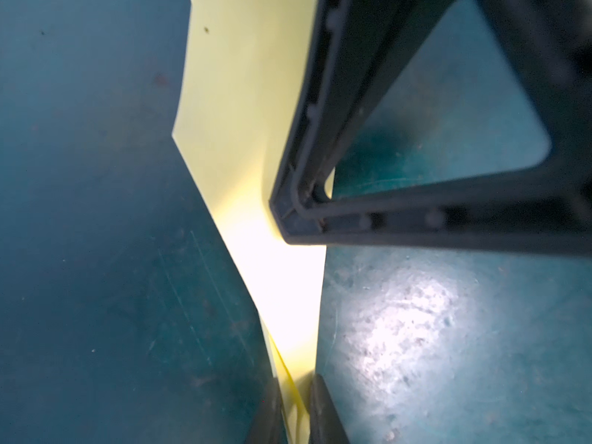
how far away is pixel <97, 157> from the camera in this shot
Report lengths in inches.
roughly 4.0 inches
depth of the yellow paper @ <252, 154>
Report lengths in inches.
roughly 3.9 inches
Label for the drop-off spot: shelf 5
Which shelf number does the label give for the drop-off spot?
The label gives shelf 5.
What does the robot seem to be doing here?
handling yellow paper
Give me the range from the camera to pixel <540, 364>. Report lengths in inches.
roughly 3.7 inches
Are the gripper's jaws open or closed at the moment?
The gripper looks nearly closed, with its tips close together around the yellow strip.
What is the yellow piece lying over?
a dark blue-green surface
